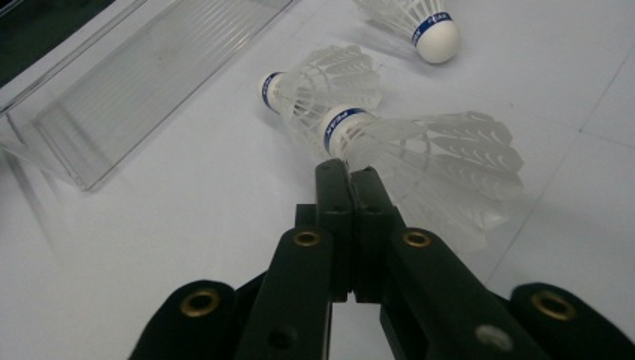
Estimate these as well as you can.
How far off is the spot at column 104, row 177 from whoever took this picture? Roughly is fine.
25 centimetres

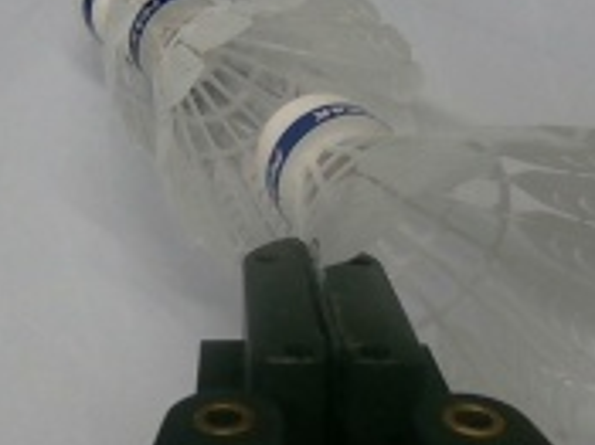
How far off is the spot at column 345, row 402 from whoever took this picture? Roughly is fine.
8 centimetres

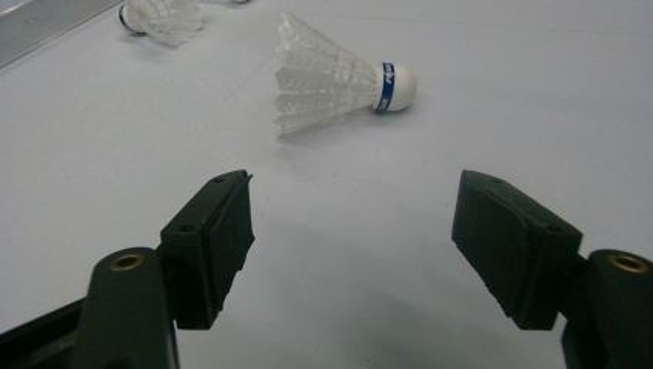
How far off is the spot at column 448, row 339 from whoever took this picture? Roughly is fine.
12 centimetres

